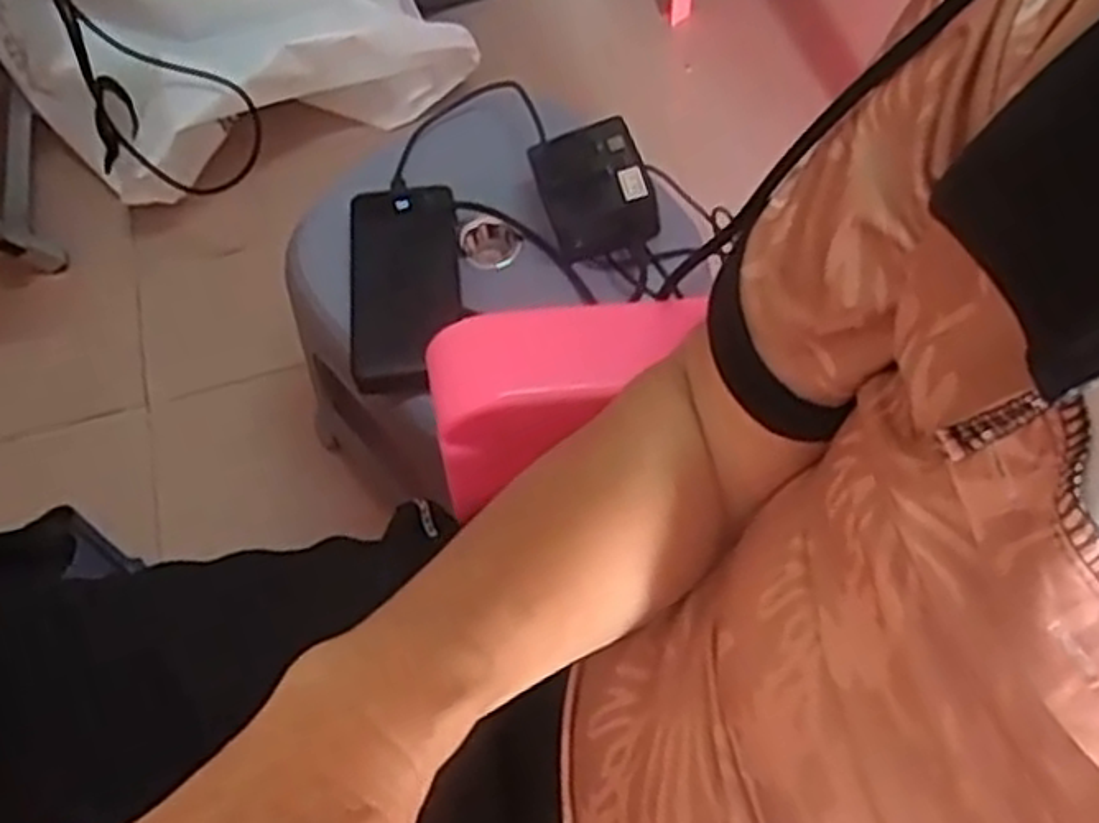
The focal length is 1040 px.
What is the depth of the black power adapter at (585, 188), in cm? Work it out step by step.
Opposite edges: (574, 129), (617, 250)
True span ≈ 9.1 cm
Span in the image = √((617 - 574)² + (250 - 129)²) = 128 px
Depth = focal length · true span / span in the image = 1040 · 9.1 / 128 = 73.9 cm
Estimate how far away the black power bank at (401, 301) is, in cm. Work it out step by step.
Opposite edges: (406, 188), (406, 393)
True span ≈ 14.5 cm
Span in the image = 393 - 188 = 205 px
Depth = focal length · true span / span in the image = 1040 · 14.5 / 205 = 73.6 cm
